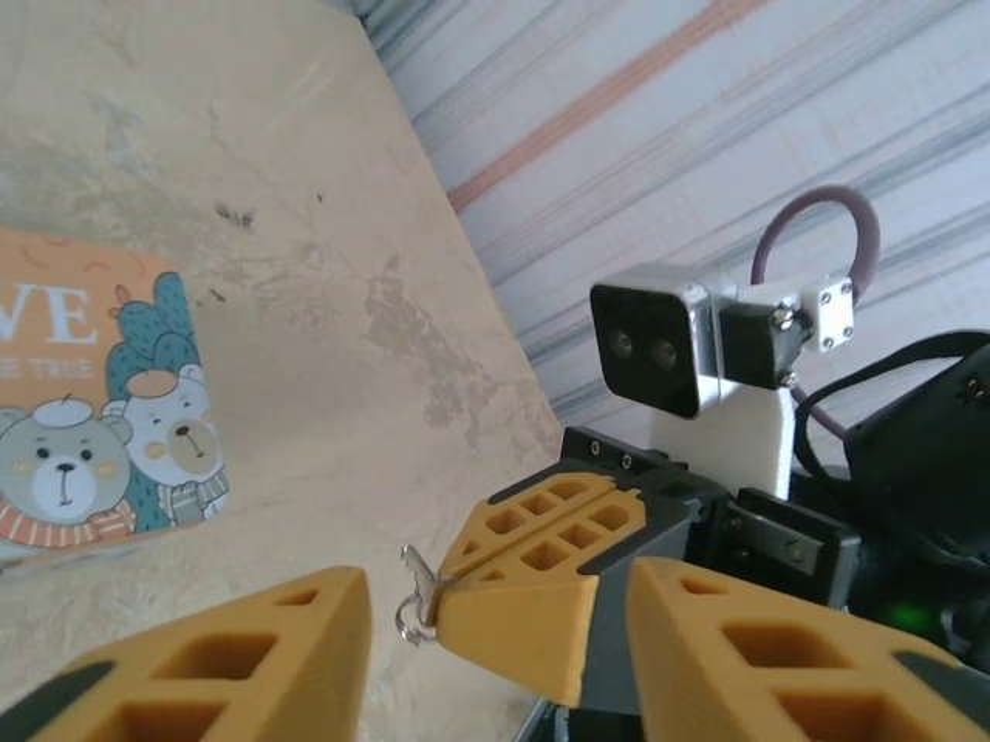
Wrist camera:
**sideways move needed to align with the bear-print box at pixel column 112, row 459? (Unit: inches)**
To be in line with the bear-print box at pixel column 112, row 459, the fingertips should slide 5.9 inches left.

